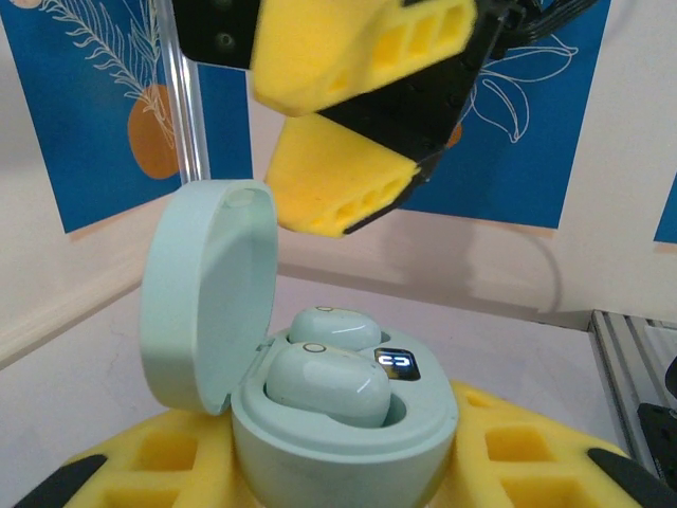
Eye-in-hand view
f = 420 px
Depth estimate for point (59, 403), please.
Answer:
18.4 in
From where this photo was taken, how far away is the small display @ (398, 363)?
Answer:
3.3 in
How far is the mint-green oval plastic charging case @ (344, 450) from me, looking through this camera?
Answer:
2.2 in
What's the depth to point (409, 347)?
Answer:
3.6 in
Give the depth of point (196, 185) relative to the camera.
Answer:
2.6 in
The small display @ (398, 363) and the mint-green oval plastic charging case @ (344, 450): distance?
Answer:
1.1 in
closer one? point (288, 379) / point (132, 110)
Answer:
point (288, 379)
